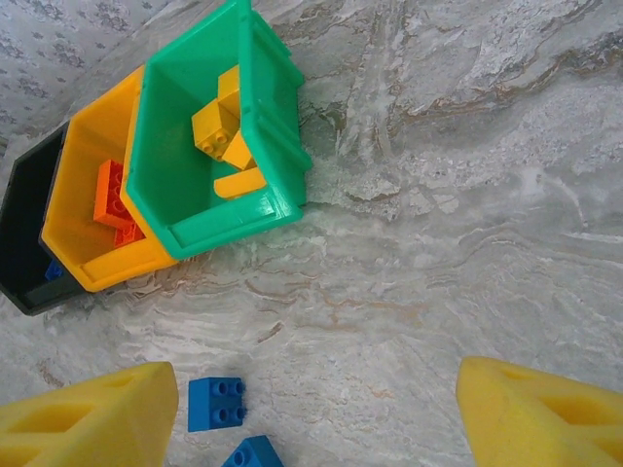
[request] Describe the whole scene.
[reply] Three open bins, coloured black, yellow and green, sit side by side on a grey marbled surface with toy bricks inside them. Two blue bricks lie loose on the surface near the bottom of the view. Two yellow gripper fingers reach in from the lower left and right edges.
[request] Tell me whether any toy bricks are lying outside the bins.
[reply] Yes, there are.
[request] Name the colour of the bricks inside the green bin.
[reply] Yellow
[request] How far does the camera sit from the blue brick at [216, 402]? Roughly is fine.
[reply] 25 centimetres.
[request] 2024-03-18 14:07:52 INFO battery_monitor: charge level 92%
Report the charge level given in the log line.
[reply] 92%
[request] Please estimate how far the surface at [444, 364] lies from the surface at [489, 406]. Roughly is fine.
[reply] 13 centimetres.
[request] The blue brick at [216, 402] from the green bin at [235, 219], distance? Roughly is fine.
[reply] 12 centimetres.
